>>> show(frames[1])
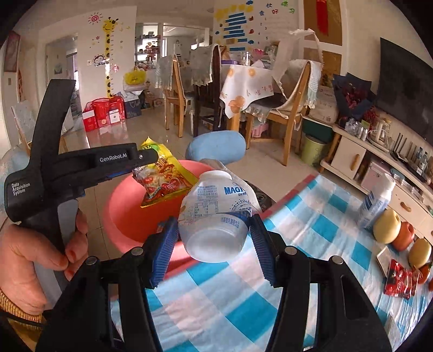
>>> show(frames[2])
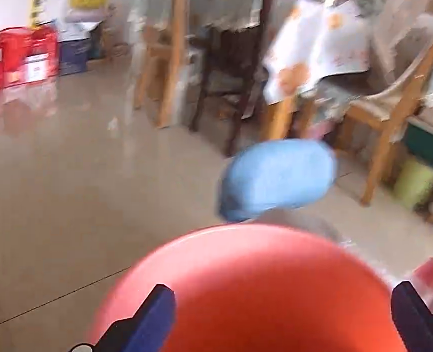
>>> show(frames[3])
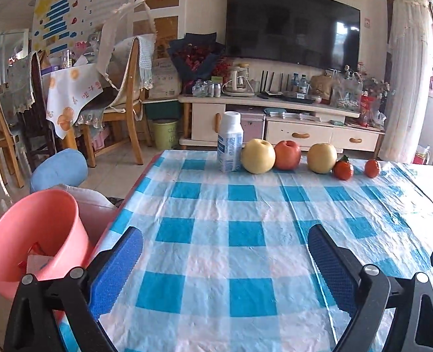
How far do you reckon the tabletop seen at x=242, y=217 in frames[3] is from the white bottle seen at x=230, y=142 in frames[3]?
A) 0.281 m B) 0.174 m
B)
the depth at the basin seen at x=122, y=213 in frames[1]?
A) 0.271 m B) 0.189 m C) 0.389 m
A)
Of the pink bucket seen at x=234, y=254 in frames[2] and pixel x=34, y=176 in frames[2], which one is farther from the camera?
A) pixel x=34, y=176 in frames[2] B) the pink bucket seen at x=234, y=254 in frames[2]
A)
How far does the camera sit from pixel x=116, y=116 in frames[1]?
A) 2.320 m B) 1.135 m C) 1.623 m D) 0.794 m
A)
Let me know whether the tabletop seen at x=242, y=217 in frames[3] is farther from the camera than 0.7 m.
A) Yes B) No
B)
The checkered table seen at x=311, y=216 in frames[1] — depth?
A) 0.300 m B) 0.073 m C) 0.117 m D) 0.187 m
A)
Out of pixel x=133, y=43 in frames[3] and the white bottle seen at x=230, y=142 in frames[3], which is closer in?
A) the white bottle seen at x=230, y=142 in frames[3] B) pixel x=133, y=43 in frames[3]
A)
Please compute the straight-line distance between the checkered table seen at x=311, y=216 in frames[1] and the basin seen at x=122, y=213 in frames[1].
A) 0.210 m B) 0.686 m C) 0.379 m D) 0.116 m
C)
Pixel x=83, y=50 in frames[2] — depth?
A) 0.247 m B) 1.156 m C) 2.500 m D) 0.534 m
C)
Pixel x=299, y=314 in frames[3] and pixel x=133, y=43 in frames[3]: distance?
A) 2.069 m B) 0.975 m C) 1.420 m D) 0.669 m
C)
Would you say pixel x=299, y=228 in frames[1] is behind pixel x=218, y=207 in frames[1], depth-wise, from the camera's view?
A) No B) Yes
B)
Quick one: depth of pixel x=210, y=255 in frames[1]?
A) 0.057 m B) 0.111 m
B)
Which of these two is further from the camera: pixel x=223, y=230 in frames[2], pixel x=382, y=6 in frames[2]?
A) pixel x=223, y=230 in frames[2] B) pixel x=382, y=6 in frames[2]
B)
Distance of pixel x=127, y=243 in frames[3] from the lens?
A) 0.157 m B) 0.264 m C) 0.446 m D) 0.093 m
D)
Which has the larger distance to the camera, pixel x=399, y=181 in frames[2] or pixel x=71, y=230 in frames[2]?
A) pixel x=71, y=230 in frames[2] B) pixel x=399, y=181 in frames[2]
B)
